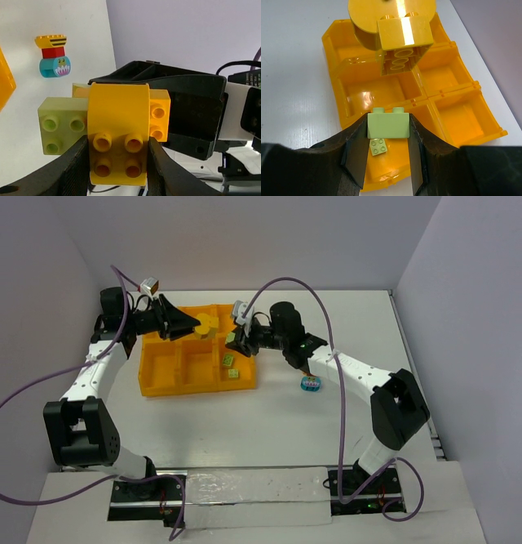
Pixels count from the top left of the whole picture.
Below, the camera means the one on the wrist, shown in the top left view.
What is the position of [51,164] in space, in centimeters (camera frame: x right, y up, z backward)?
(-3.1, -2.6, -10.0)

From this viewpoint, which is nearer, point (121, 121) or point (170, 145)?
point (121, 121)

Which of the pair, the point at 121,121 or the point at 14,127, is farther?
the point at 14,127

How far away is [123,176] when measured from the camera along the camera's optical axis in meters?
0.141

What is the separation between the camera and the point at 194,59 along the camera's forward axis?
85.3cm

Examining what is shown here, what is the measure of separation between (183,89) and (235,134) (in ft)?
0.235

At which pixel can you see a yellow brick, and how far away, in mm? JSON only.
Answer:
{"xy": [119, 140], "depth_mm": 134}

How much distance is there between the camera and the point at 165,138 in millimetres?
158

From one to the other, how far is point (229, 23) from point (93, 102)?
755mm

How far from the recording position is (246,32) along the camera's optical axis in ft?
2.558

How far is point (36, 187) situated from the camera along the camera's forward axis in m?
0.076

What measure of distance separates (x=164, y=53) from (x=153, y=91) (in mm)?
726

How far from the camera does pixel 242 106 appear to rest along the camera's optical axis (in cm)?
24.8

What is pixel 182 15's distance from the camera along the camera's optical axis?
807 millimetres

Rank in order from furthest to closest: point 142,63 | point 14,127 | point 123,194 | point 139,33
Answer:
point 123,194 > point 139,33 > point 14,127 > point 142,63

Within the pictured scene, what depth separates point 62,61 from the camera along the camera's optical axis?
525 millimetres

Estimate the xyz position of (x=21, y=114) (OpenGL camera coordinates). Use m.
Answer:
(-0.192, -0.030, -0.457)
